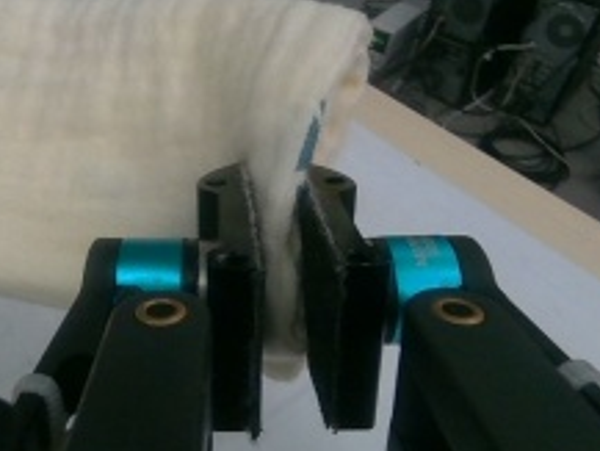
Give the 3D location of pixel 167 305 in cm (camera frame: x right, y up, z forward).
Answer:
(-1.5, -0.9, 6.7)

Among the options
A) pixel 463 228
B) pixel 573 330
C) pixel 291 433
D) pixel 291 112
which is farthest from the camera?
pixel 463 228

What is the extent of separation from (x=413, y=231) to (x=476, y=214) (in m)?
0.045

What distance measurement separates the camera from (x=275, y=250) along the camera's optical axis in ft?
0.319

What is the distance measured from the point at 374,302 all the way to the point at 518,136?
65.98 inches

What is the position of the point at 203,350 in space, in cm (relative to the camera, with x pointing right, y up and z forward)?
(-1.0, -1.2, 6.0)

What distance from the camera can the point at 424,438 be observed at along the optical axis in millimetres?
73

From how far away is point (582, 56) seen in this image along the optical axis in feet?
5.158

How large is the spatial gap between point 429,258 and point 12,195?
0.096 metres

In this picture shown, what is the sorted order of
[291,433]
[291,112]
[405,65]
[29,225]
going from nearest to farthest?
[291,112] → [29,225] → [291,433] → [405,65]

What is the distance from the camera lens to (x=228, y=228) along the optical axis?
8.5cm

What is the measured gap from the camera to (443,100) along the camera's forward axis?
170.6 cm

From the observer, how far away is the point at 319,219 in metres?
0.090

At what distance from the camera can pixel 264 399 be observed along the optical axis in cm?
26.3

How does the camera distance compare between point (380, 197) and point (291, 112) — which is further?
point (380, 197)

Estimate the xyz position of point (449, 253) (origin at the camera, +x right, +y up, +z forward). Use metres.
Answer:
(0.020, -0.004, 0.087)

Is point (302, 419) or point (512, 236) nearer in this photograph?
point (302, 419)

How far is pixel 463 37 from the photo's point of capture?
158.1cm

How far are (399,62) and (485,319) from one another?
67.49 inches

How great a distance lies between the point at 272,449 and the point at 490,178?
26.1cm

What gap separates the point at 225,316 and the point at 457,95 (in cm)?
169.6

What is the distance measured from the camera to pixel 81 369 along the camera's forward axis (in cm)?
6.7

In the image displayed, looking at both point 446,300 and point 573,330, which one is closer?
point 446,300
